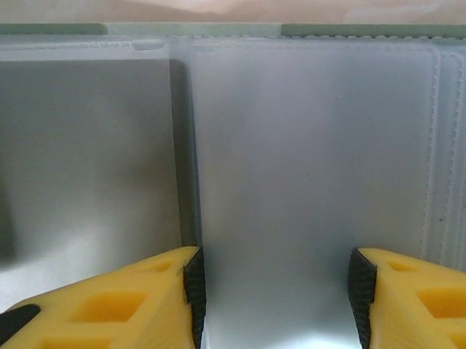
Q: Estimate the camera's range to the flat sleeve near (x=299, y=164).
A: In camera coordinates, the flat sleeve near (x=299, y=164) has a depth of 0.084 m.
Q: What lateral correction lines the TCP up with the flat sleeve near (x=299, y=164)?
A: Centering the tool tip on the flat sleeve near (x=299, y=164) calls for a sideways translation of 0.004 m to the right.
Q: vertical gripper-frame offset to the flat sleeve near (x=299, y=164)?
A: The vertical component of the flat sleeve near (x=299, y=164)'s offset from the gripper axis, in the wrist image, is 0.027 m up.
